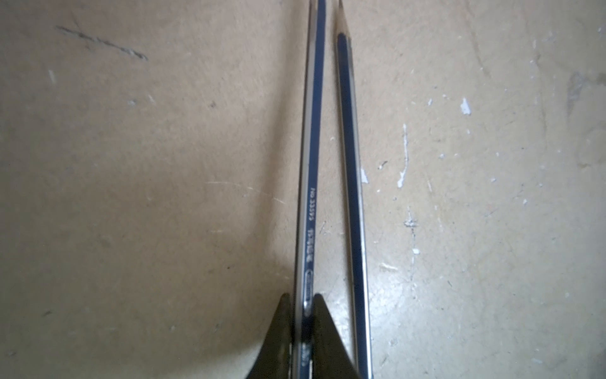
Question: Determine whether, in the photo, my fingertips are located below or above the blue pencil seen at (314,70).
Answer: Below.

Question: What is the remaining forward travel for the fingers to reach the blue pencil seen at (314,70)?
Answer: 4.6 centimetres forward.

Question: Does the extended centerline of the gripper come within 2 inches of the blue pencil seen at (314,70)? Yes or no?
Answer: No

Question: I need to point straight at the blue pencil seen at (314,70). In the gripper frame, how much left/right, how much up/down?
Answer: 0.6 centimetres right, 8.9 centimetres up.

